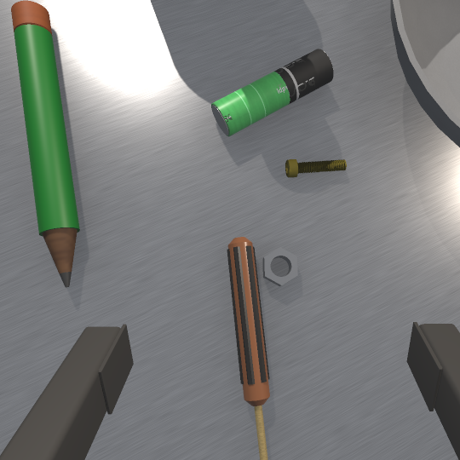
| required gripper move to reach the marker @ <46, 134> | left by 4.0 in, up by 2.3 in and forward by 2.9 in |
| required gripper move to reach the battery @ <273, 92> | right by 0.1 in, up by 3.0 in and forward by 3.9 in |
| required gripper move to reach the bolt @ <313, 167> | right by 0.9 in, up by 1.6 in and forward by 3.5 in |
| required gripper move to reach the nut @ <290, 261> | right by 0.4 in, up by 0.1 in and forward by 2.3 in |
| required gripper move to reach pixel <207, 169> | left by 1.3 in, up by 1.5 in and forward by 3.5 in |
| required gripper move to reach pixel <428, 162> | right by 3.5 in, up by 1.5 in and forward by 4.1 in |
| forward reach from fingertips to the screwdriver @ <250, 331> | 1.4 in |
